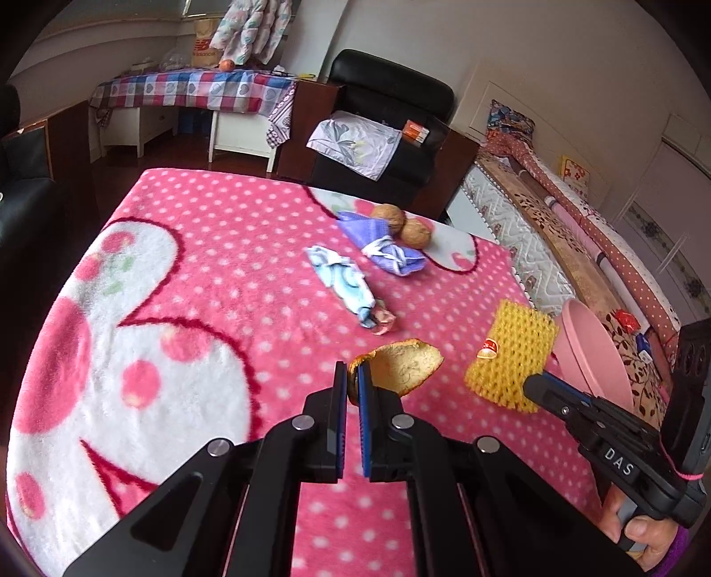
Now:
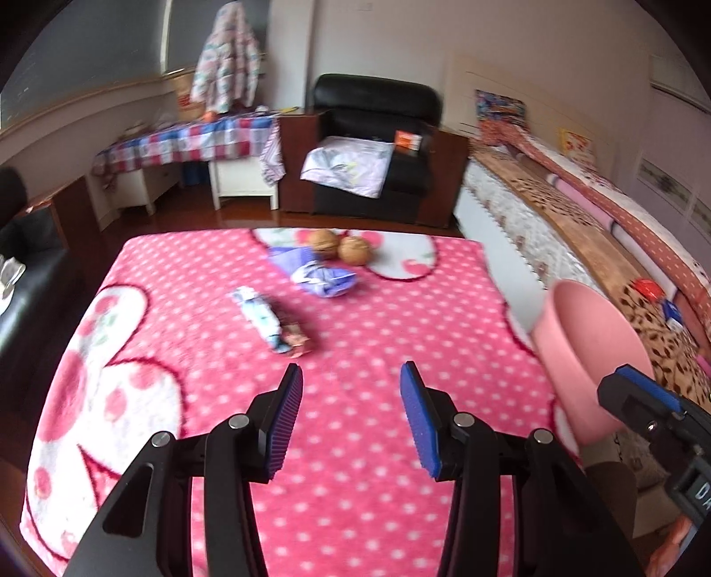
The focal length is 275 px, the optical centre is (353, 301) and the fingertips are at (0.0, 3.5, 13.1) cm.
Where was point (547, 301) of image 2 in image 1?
[565, 317]
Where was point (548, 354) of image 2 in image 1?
[564, 365]
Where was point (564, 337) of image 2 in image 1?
[582, 353]
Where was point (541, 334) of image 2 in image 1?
[558, 346]
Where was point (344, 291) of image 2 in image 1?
[413, 273]
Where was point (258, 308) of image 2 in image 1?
[349, 275]
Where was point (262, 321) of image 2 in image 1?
[350, 291]
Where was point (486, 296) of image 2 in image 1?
[518, 300]
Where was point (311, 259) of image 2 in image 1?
[386, 233]
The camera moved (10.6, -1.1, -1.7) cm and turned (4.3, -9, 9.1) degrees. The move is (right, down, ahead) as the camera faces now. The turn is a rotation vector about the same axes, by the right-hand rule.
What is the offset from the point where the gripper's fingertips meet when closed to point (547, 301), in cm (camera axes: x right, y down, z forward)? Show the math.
Match in image 1: (565, 317)
Lens distortion: too large to triangulate
Depth by eye ≈ 25.2 cm
Right of the camera ≈ 21.8 cm
Down from the camera ≈ 0.0 cm
From the fingertips = (right, down, depth) - fingertips = (21.8, 0.0, 25.2) - (0.0, 3.5, 13.1) = (21.8, -3.5, 12.1) cm
Is that point where the fingertips would close? no
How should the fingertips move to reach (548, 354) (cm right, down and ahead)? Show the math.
Match in image 1: (564, 365)
Lens distortion: too large to triangulate
Depth by eye ≈ 23.3 cm
Right of the camera ≈ 20.6 cm
Down from the camera ≈ 5.6 cm
From the fingertips = (right, down, depth) - fingertips = (20.6, 5.6, 23.3) - (0.0, 3.5, 13.1) = (20.6, 2.1, 10.2) cm
Is that point where the fingertips would close? no
